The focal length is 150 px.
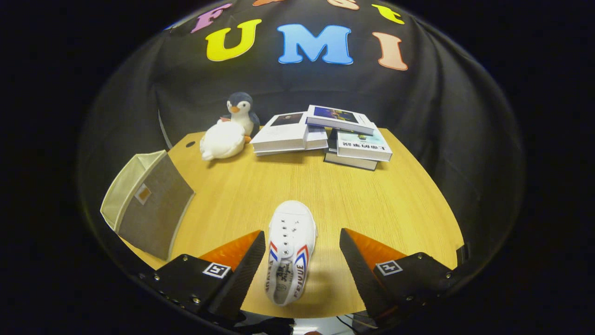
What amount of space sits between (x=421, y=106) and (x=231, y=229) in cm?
99.9

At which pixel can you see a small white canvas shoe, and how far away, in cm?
(288, 249), 21.4 cm

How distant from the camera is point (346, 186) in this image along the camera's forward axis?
1.278ft

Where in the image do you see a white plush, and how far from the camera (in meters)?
(223, 139), 0.450 meters

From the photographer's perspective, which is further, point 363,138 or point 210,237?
point 363,138

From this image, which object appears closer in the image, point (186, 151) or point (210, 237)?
point (210, 237)

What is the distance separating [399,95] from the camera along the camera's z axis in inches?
23.39

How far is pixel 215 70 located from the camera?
0.527 meters

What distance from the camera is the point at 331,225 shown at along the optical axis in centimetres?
30.8

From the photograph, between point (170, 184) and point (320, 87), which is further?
point (320, 87)

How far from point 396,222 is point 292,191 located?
277mm

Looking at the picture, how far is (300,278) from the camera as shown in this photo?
0.178m

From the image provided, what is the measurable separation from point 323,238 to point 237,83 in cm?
84.7

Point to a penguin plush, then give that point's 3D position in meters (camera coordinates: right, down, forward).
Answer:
[241, 111], at (-0.229, -0.271, 0.507)

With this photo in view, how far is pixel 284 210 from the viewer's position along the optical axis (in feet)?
0.896

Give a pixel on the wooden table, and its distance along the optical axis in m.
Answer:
[371, 205], 0.338 m

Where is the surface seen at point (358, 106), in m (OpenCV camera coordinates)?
(0.299, -0.406, 0.696)

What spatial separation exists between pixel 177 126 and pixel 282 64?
2.662 feet

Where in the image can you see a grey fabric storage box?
[148,205]

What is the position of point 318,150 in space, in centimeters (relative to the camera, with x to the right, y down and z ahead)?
(5.7, -9.1, 51.9)

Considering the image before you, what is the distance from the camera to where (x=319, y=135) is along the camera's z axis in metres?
0.477

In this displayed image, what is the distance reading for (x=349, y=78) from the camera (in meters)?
0.584
